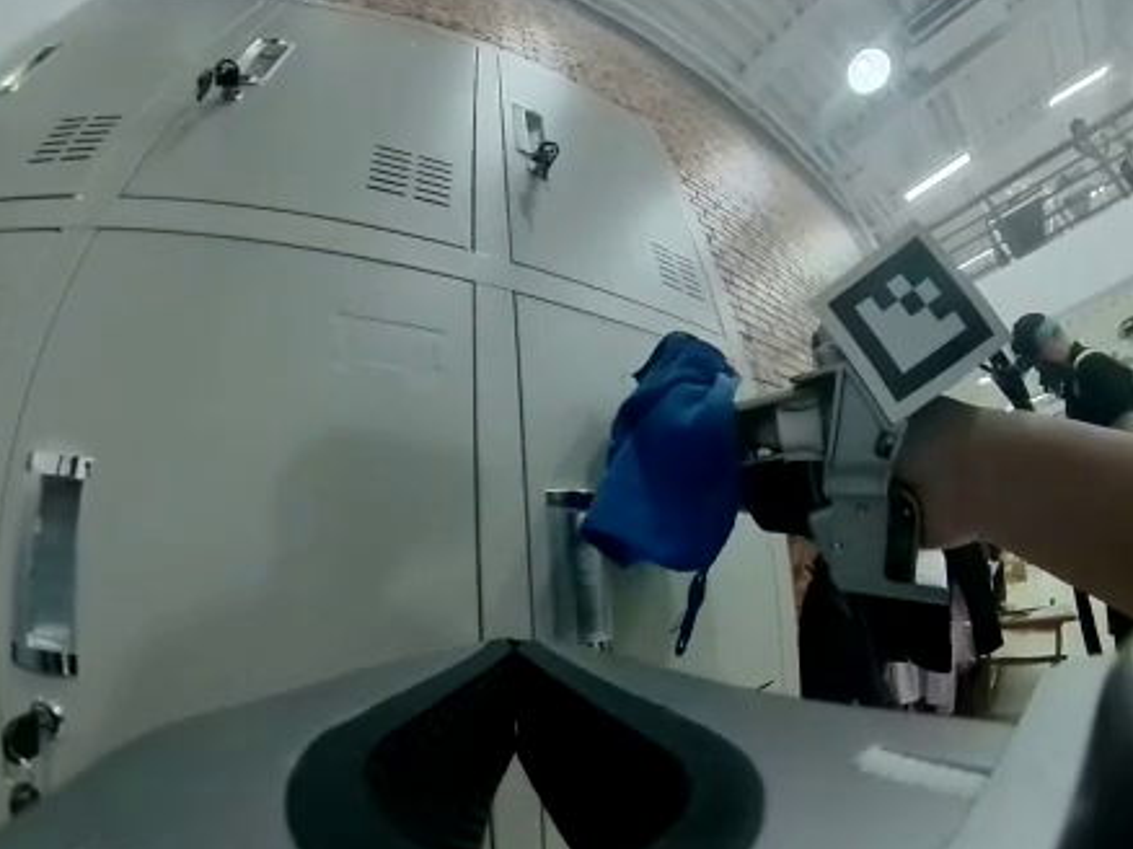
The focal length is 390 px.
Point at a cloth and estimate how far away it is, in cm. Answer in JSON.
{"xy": [673, 467], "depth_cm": 19.5}
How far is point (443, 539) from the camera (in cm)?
20.7
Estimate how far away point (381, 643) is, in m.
0.178
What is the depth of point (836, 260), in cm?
286.7
